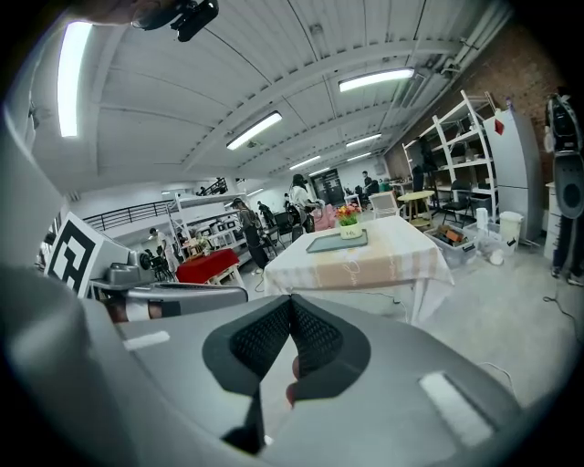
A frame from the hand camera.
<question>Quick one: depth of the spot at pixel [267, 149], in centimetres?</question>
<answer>378.3</answer>
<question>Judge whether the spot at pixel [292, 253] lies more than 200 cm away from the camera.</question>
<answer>no</answer>
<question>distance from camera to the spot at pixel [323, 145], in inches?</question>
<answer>184.6</answer>
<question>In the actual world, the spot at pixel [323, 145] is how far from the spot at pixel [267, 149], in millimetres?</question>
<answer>2237</answer>
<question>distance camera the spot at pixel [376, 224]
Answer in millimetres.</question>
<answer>860</answer>
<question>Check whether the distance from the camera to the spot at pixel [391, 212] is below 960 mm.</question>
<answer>no</answer>
